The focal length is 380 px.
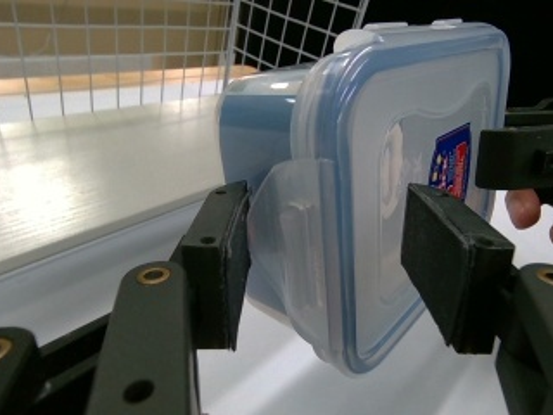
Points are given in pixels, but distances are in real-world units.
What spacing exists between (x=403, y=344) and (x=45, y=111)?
0.372m

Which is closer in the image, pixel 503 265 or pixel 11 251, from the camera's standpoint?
pixel 503 265

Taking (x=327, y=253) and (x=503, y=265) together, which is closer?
(x=503, y=265)

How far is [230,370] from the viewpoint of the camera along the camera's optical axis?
0.195 m

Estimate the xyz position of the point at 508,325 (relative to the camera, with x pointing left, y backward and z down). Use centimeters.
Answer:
(-4.3, -6.7, 2.2)

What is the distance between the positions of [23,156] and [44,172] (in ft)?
0.085

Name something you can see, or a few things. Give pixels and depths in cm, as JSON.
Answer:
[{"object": "container", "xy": [374, 163], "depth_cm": 10.0}]

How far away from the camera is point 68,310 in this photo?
0.204 metres

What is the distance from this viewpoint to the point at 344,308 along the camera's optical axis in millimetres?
101

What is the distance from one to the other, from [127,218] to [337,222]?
0.197 m

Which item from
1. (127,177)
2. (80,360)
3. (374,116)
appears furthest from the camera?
(127,177)

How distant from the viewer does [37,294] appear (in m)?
0.207

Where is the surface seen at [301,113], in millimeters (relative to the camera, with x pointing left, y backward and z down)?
(-6, -91, -23)

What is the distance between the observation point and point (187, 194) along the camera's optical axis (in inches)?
11.16

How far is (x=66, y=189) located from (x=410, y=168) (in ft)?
0.766

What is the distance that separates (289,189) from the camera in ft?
0.320

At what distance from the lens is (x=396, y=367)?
0.215 meters

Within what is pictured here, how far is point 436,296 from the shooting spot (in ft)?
0.269
